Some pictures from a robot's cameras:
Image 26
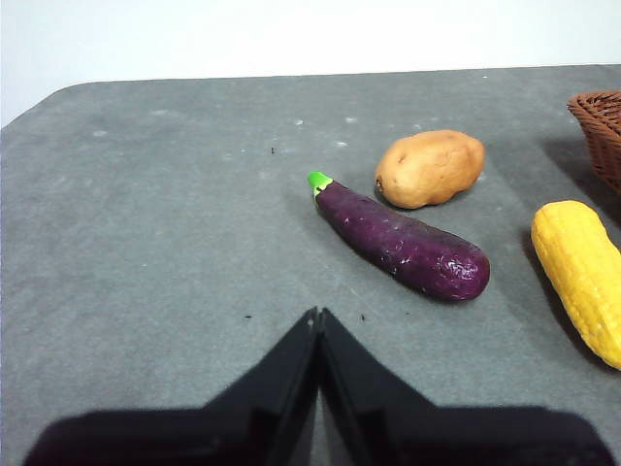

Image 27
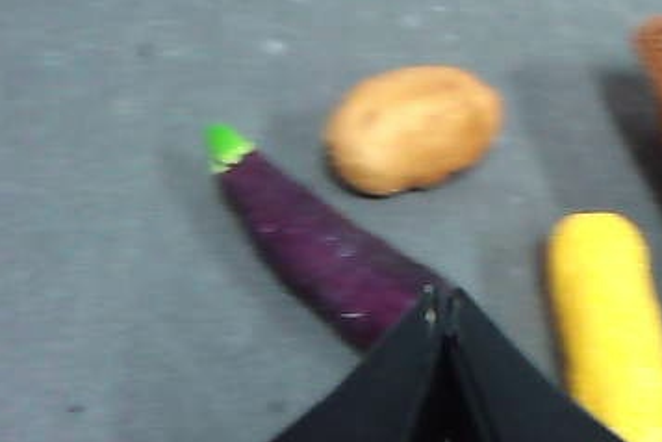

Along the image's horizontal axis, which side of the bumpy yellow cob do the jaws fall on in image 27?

Left

